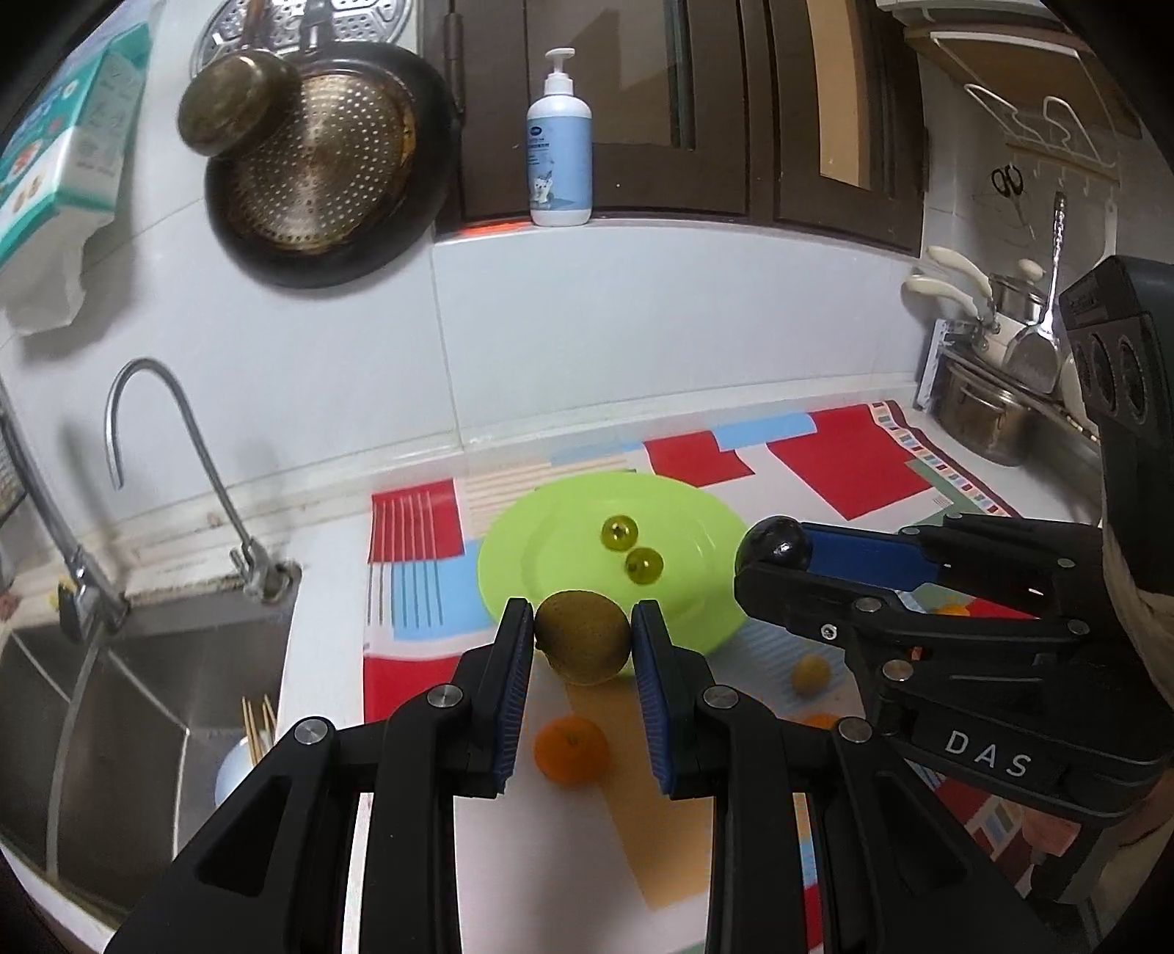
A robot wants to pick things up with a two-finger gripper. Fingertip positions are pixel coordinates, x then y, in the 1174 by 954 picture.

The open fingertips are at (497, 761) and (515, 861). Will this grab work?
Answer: No

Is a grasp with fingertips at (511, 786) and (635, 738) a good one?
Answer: No

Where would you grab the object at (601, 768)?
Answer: [[563, 708], [600, 809]]

